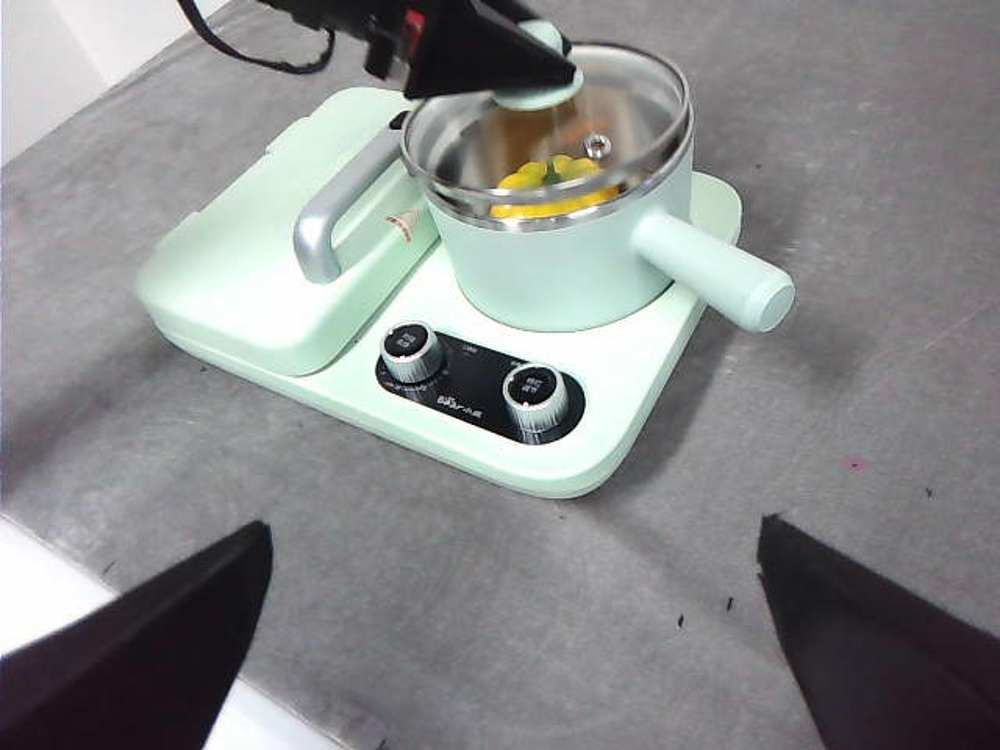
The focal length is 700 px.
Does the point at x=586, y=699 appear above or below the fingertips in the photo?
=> Below
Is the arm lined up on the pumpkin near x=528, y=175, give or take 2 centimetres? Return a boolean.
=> False
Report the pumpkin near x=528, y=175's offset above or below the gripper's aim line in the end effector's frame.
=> 3.4 centimetres up
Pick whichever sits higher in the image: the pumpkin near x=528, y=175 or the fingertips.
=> The pumpkin near x=528, y=175
